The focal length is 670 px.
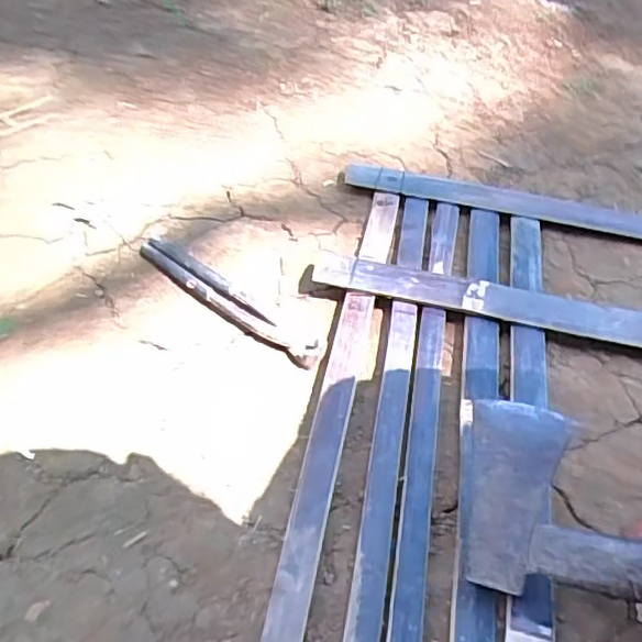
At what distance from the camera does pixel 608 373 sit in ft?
2.018

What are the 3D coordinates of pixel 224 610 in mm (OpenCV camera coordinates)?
(-65, 195, 449)

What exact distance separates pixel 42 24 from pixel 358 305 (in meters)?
0.751

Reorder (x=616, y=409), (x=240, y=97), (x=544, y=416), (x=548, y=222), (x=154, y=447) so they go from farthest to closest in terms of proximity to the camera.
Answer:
(x=240, y=97), (x=548, y=222), (x=616, y=409), (x=154, y=447), (x=544, y=416)

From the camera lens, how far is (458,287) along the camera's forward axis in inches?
24.93

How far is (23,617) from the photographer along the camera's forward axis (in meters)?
0.433

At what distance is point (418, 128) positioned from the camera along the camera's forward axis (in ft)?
2.778

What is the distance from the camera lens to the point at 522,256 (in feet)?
2.266

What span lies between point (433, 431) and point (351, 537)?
108 mm

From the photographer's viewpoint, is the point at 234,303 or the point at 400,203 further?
the point at 400,203

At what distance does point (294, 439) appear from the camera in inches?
21.53

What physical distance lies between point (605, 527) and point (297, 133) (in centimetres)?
56.4

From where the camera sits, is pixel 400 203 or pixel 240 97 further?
pixel 240 97

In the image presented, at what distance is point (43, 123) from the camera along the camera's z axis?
83.1cm

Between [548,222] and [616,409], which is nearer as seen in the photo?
[616,409]

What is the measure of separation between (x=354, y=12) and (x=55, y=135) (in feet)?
1.621

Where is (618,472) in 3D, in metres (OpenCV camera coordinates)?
(0.243, 0.123, 0.545)

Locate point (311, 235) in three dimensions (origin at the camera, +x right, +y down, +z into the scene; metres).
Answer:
(-0.010, -0.091, 0.712)

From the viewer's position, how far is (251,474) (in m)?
0.522

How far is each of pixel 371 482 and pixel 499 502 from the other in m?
0.098

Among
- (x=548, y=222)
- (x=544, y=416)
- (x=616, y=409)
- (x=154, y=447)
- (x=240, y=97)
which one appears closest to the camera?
(x=544, y=416)

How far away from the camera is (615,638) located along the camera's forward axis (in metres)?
0.453

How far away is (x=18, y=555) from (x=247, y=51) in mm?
745
